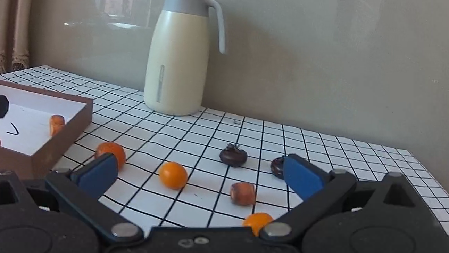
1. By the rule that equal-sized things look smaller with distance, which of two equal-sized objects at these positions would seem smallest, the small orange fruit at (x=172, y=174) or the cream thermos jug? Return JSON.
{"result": "the cream thermos jug"}
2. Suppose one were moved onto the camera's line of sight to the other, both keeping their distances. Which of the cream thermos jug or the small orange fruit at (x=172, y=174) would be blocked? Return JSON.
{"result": "the cream thermos jug"}
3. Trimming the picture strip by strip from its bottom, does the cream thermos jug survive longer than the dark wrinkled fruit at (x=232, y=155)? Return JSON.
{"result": "yes"}
